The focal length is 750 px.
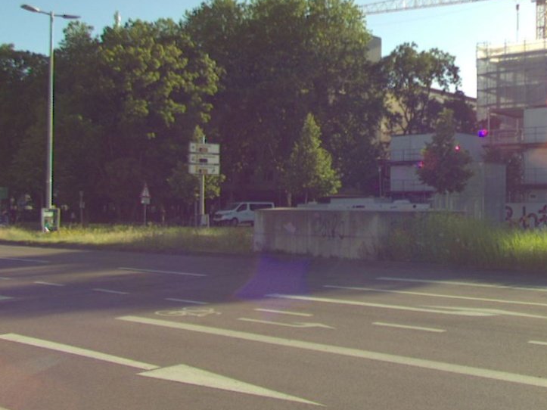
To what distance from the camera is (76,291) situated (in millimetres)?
13250

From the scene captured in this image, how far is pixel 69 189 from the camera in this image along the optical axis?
6802 centimetres

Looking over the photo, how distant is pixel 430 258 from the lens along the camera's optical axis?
15259mm

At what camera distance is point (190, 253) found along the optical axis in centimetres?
2023

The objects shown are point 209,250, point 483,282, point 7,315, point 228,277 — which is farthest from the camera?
point 209,250

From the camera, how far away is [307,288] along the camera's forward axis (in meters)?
12.7

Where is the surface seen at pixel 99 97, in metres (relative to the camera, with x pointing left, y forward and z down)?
(13.81, 61.93, -8.35)

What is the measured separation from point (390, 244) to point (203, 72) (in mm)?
54434

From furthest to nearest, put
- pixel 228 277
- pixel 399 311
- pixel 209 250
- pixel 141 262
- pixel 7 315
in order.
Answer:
pixel 209 250 → pixel 141 262 → pixel 228 277 → pixel 7 315 → pixel 399 311

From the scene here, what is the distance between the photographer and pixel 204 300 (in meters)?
11.6

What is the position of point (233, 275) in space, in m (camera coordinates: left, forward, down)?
(0.78, 15.17, 1.36)

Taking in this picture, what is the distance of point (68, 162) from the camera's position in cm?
6149

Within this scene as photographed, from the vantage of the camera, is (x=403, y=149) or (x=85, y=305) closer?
(x=85, y=305)

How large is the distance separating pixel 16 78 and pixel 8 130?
18.7 feet

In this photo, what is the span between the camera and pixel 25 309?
11209 mm

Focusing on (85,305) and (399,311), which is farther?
(85,305)

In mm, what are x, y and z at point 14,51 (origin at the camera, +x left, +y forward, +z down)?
(26694, 80825, -15586)

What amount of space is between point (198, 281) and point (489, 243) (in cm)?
561

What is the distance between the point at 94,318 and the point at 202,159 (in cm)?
3179

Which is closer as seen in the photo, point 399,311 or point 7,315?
point 399,311

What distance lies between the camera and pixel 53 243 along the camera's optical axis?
25.6m

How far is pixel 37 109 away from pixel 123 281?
193 feet

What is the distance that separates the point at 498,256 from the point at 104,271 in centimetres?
844
